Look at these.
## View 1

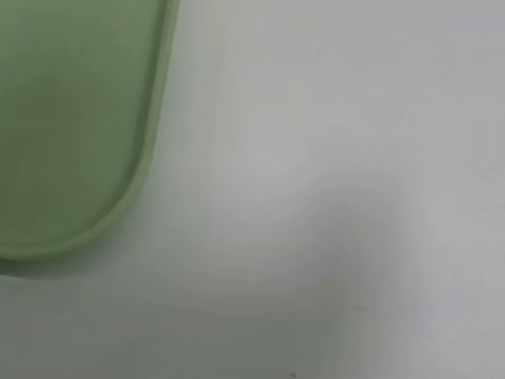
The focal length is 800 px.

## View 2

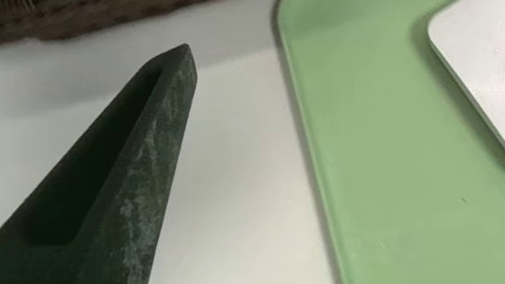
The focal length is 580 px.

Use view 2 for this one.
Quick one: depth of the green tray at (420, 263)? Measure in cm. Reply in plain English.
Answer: Measured from the camera, the green tray at (420, 263) is 36.6 cm away.
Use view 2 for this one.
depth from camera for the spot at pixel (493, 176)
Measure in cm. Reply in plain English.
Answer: The distance from the camera to the spot at pixel (493, 176) is 36.3 cm.
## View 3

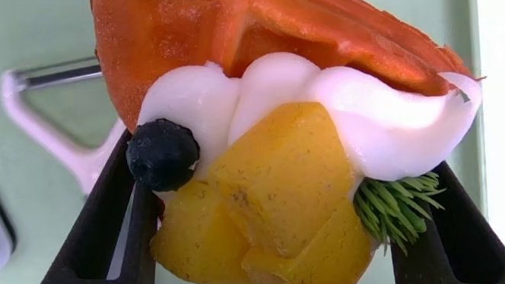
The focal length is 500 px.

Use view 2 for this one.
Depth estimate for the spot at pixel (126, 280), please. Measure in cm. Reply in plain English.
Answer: The range from the camera to the spot at pixel (126, 280) is 9.3 cm.
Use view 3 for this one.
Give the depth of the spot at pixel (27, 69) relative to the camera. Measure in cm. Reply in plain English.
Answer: In camera coordinates, the spot at pixel (27, 69) has a depth of 20.9 cm.
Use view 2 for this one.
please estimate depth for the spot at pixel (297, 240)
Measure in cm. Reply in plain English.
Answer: The range from the camera to the spot at pixel (297, 240) is 39.0 cm.
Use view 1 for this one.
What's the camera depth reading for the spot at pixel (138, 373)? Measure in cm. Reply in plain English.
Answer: Judging by eye, the spot at pixel (138, 373) is 21.6 cm from the camera.
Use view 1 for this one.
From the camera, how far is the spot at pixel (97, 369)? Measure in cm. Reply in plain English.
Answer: From the lens, the spot at pixel (97, 369) is about 21.6 cm away.
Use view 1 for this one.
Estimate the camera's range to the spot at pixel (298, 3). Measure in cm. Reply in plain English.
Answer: The camera sees the spot at pixel (298, 3) at a depth of 24.6 cm.
